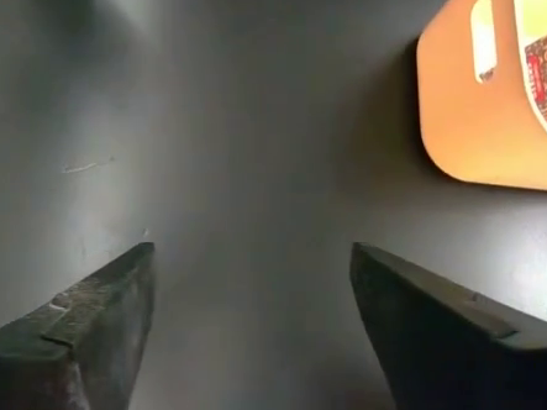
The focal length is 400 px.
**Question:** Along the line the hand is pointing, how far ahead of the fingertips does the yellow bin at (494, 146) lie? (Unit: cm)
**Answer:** 17.0 centimeters.

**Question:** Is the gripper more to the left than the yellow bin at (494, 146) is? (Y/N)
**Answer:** Y.

